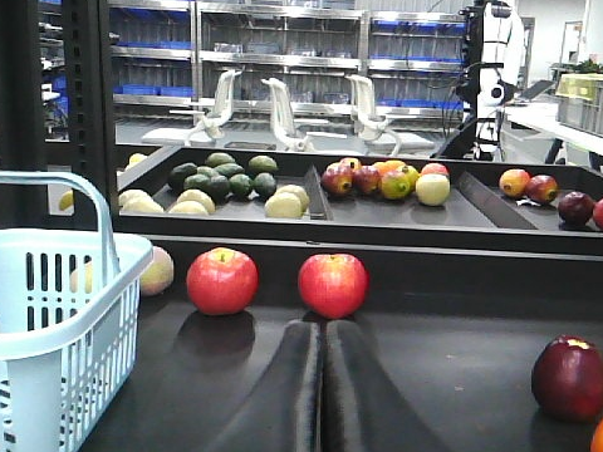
From the end effector fingertips to the basket @ (29, 342) it is 39.6 cm.
